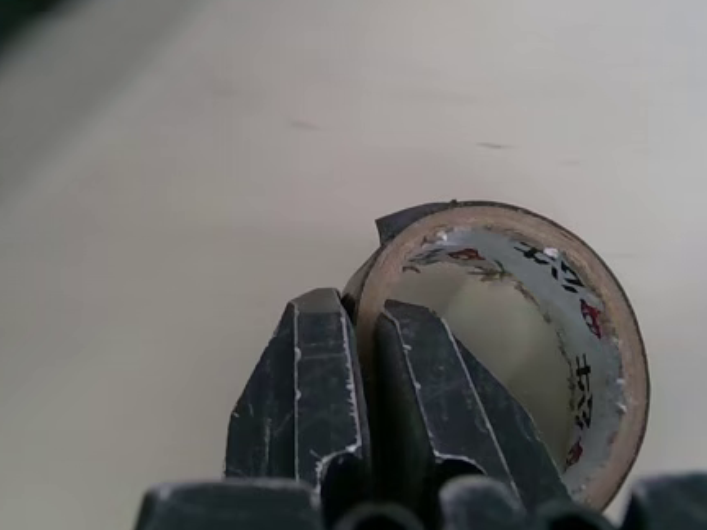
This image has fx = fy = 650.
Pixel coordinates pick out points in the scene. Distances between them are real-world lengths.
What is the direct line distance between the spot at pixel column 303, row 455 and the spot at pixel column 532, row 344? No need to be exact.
The spot at pixel column 303, row 455 and the spot at pixel column 532, row 344 sit about 7cm from each other.
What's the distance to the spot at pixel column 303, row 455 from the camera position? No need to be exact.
The spot at pixel column 303, row 455 sits 6cm from the camera.
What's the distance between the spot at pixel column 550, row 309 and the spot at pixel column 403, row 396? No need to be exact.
distance from the spot at pixel column 550, row 309 to the spot at pixel column 403, row 396 is roughly 5cm
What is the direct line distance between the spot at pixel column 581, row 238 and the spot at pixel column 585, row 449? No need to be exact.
From the spot at pixel column 581, row 238 to the spot at pixel column 585, row 449 it is 3cm.
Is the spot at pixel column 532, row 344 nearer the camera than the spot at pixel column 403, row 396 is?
No
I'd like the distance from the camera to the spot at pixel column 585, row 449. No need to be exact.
The depth of the spot at pixel column 585, row 449 is 11cm.
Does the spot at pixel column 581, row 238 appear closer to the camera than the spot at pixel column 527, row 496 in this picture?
No
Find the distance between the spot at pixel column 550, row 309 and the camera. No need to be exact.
The distance between the lens and the spot at pixel column 550, row 309 is 12cm.
